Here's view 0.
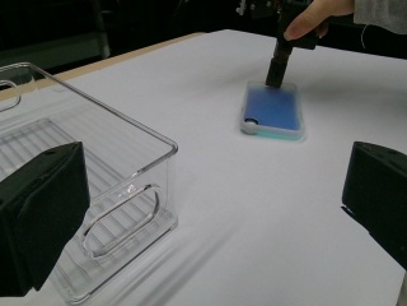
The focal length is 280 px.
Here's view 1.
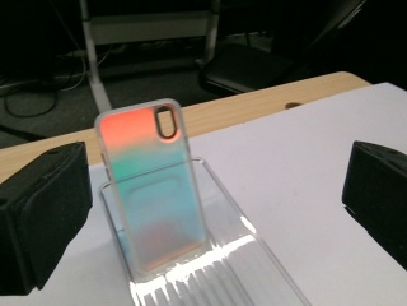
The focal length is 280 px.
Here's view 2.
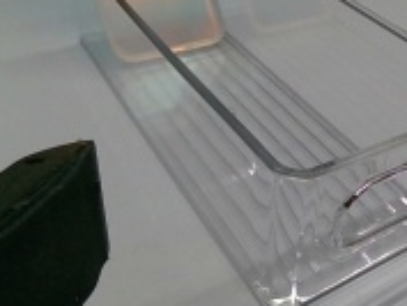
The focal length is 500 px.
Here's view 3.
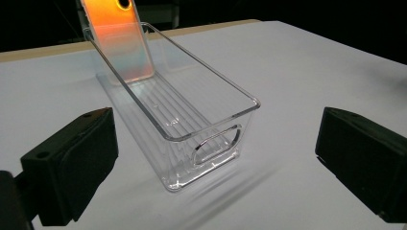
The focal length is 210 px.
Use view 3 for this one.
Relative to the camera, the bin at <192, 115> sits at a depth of 28.5cm.
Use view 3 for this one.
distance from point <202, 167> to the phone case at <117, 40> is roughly 23.8cm
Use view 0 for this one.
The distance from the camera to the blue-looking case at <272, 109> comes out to 36.9cm.
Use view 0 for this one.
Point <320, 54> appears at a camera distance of 57.4cm.
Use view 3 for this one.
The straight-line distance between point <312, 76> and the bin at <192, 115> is 28.3cm.
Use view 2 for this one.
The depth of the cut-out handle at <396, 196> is 19.2cm.
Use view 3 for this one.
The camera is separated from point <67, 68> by 34.6cm.
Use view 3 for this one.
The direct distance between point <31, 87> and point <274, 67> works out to 42.2cm.
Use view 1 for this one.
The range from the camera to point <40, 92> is 150.6cm.
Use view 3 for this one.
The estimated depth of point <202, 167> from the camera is 22.0cm.
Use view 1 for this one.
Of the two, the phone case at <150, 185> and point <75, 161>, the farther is the phone case at <150, 185>.
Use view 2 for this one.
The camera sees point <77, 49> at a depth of 35.0cm.
